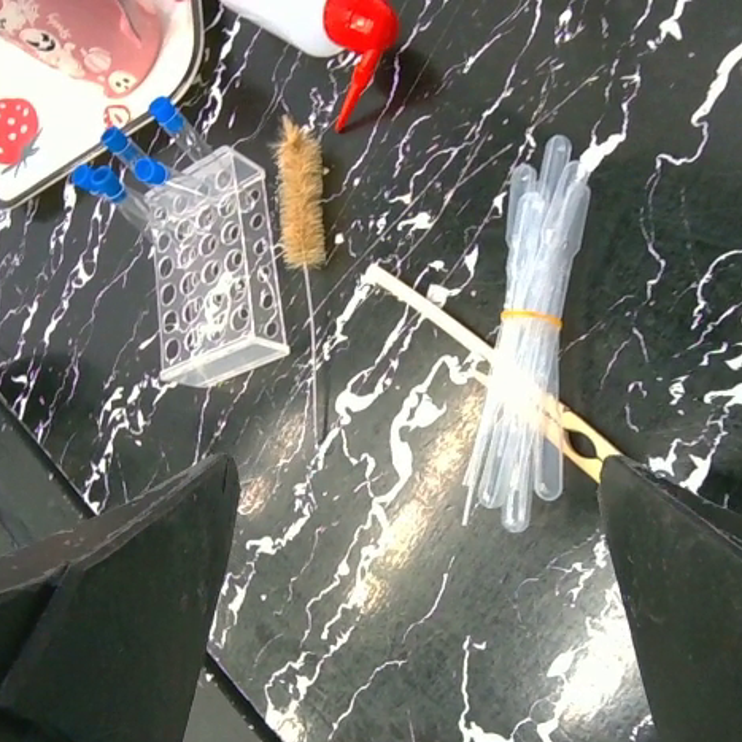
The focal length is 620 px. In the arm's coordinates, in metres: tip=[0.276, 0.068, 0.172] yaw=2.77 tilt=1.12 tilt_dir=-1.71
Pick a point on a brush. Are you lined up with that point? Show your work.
Brush: pixel (299, 158)
Spot straight below the gripper: (554, 487)
Gap right in the image ≈ -0.148 m
Gap up in the image ≈ 0.201 m
Image right, in the arm's axes = (cos(yaw), sin(yaw)) = (cos(2.77), sin(2.77)) = (-0.932, 0.363)
Image up, in the arm's axes = (-sin(yaw), cos(yaw)) = (-0.363, -0.932)
Move = gap right × image right + gap up × image up = -0.148 × (-0.932, 0.363) + 0.201 × (-0.363, -0.932) = (0.065, -0.241) m
Goal = tip + move = (0.276, 0.068) + (0.065, -0.241) = (0.341, -0.173) m
Distance to move = √(0.065² + (-0.241)²) = 0.250 m
Lined up (within 0.02 m)? 0.250 ≥ 0.02, so no
